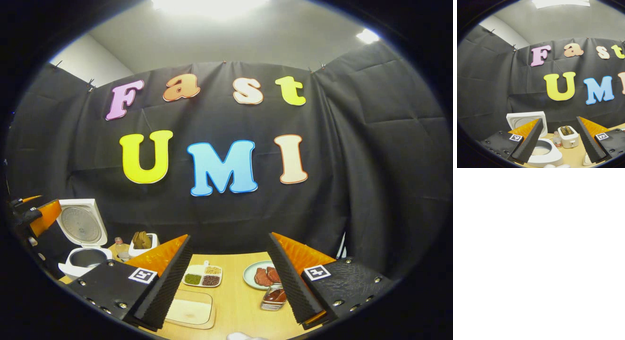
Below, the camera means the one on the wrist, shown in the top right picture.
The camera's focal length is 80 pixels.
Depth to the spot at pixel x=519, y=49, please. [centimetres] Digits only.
117.8
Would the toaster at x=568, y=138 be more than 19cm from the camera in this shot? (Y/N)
Y.
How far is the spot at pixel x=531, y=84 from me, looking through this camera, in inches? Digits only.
36.7
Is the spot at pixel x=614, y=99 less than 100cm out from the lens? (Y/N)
Y.
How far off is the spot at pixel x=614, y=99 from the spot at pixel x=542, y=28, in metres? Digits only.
2.709
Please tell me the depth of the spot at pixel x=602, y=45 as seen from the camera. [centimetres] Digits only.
64.9
